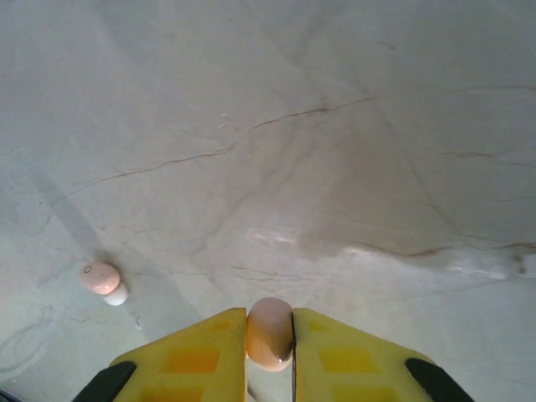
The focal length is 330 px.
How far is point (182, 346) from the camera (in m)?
0.070
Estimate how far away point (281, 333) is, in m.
0.081
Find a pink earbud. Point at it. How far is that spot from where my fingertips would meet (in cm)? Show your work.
Where the fingertips would meet: pixel (269, 326), depth ≈ 9.3 cm
Pink earbud: pixel (270, 337), depth ≈ 8.1 cm
Ahead = object depth - fingertip depth = 8.1 - 9.3 = -1.2 cm
Right of the fingertips ≈ 0.0 cm
Down from the fingertips ≈ -0.2 cm
Total distance = sqrt(ahead^2 + right^2 + down^2) = sqrt((-1.2)^2 + 0.0^2 + (-0.2)^2) = 1.2 cm
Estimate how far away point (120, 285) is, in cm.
17.3
